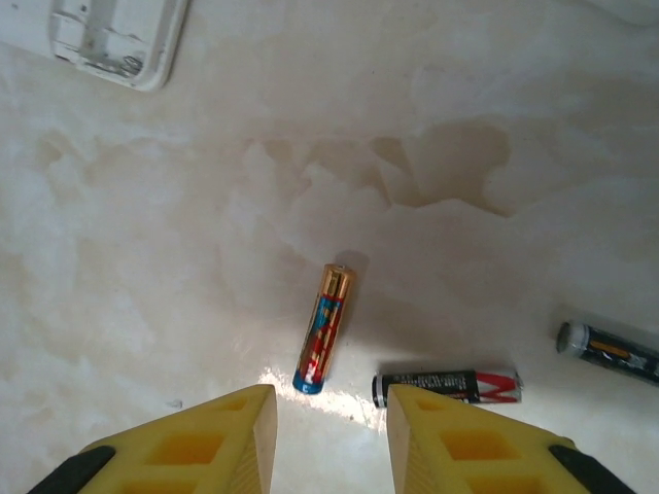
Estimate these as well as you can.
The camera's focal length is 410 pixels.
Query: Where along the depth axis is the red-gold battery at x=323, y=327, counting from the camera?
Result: roughly 12.7 cm
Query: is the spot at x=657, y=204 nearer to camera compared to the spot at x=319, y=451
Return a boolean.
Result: true
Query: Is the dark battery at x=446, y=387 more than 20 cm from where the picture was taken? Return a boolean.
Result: false
